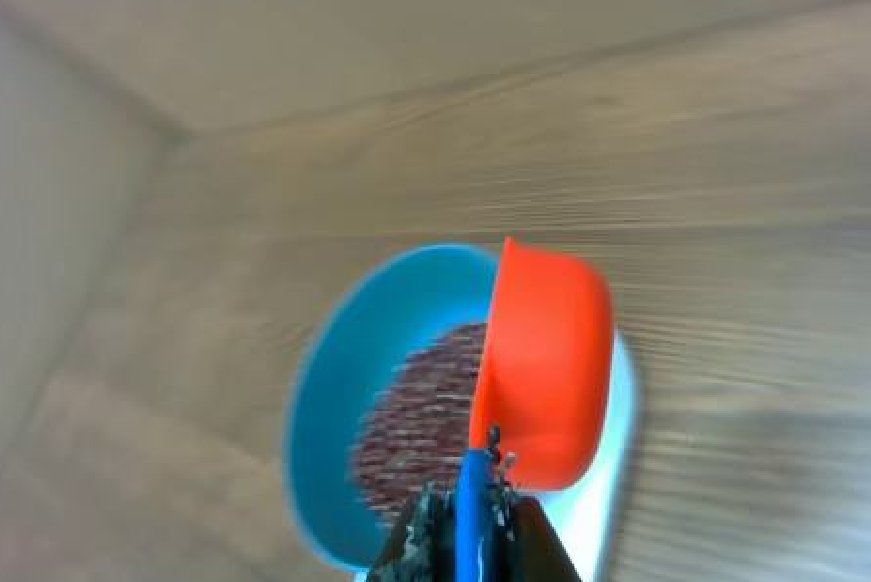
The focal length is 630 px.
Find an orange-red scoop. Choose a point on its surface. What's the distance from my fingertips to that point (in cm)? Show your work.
Where the fingertips would meet: pixel (493, 529), depth ~ 9.5 cm
Orange-red scoop: pixel (541, 396), depth ~ 13.7 cm
Ahead = object depth - fingertip depth = 13.7 - 9.5 = 4.2 cm
Right of the fingertips ~ 1.0 cm
Down from the fingertips ~ -1.3 cm
Total distance = sqrt(ahead**2 + right**2 + down**2) = sqrt(4.2**2 + 1.0**2 + (-1.3)**2) = 4.5 cm
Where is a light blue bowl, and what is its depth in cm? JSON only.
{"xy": [424, 292], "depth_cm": 37.6}
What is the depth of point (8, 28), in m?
0.79
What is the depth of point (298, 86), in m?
0.70
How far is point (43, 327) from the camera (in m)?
0.88
